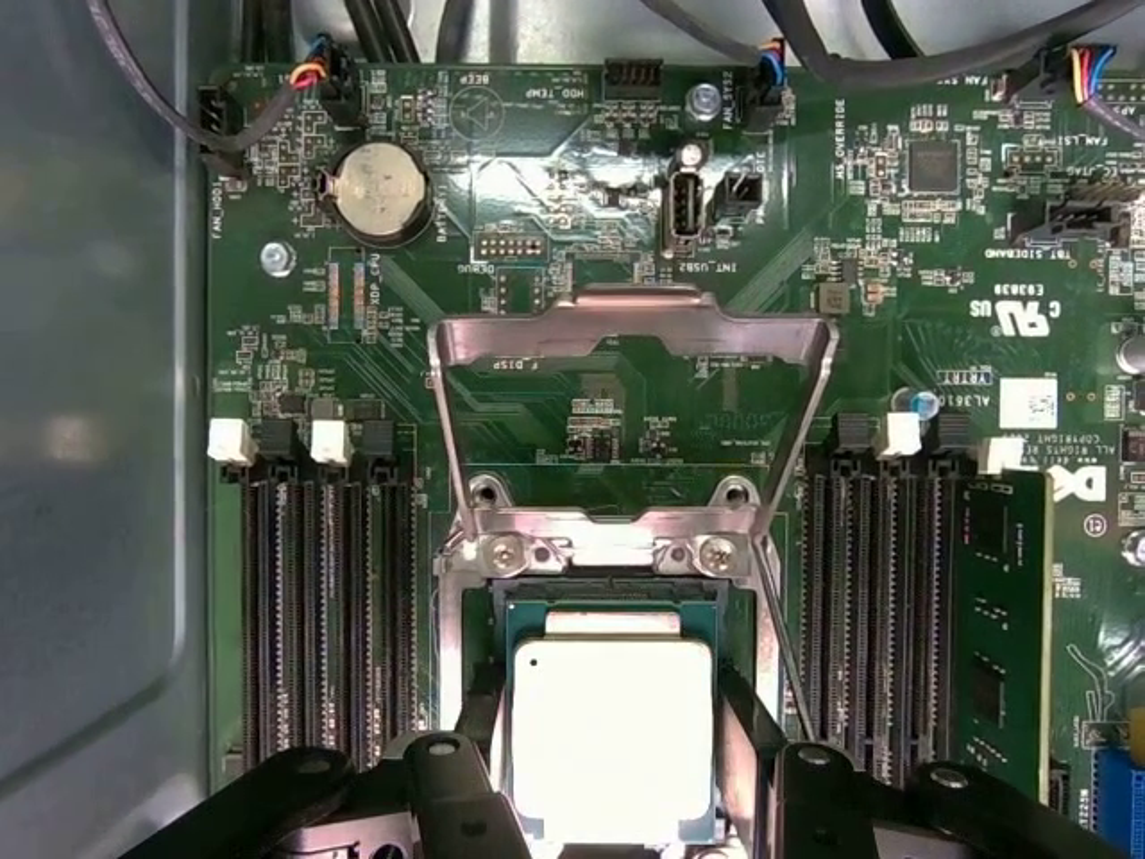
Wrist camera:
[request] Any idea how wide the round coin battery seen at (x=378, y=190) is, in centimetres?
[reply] 2.3 centimetres
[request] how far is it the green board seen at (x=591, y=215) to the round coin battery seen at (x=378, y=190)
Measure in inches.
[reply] 1.8 inches
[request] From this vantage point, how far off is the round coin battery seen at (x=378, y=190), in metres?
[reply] 0.152 metres
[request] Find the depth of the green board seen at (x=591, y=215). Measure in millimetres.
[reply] 158 millimetres
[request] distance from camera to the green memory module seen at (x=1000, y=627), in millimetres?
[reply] 139 millimetres
